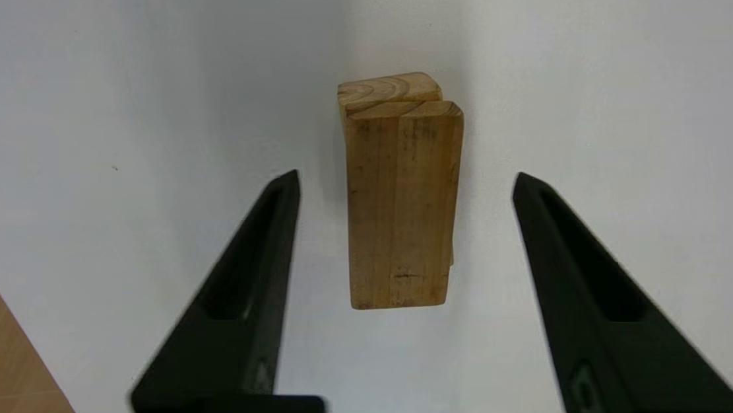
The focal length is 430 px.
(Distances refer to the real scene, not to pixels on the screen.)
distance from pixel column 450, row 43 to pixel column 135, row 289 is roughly 15.1 centimetres
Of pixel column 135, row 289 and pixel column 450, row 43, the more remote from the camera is pixel column 135, row 289.
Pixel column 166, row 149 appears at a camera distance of 14.8 centimetres.
